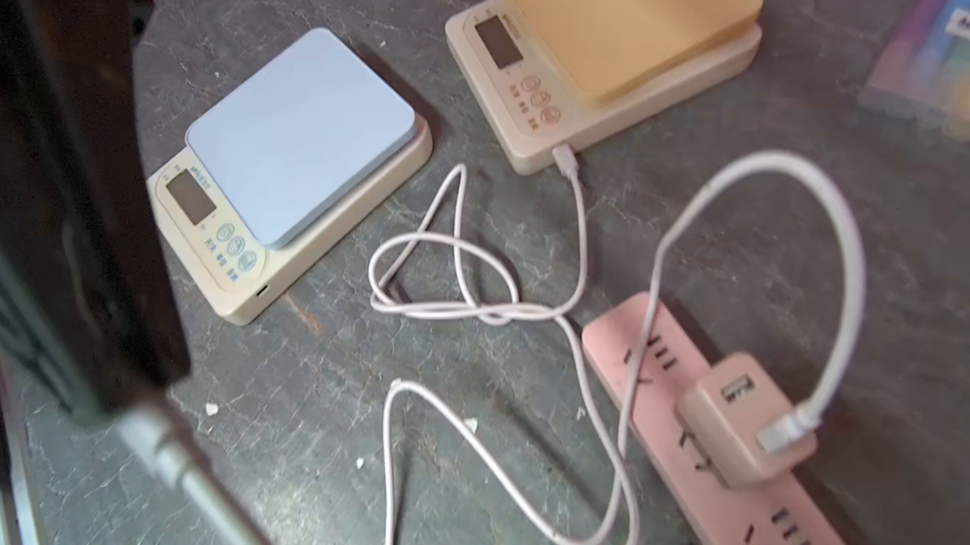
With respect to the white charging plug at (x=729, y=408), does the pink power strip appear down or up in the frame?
down
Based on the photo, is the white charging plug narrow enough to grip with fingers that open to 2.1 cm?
no
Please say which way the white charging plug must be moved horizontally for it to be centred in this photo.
left
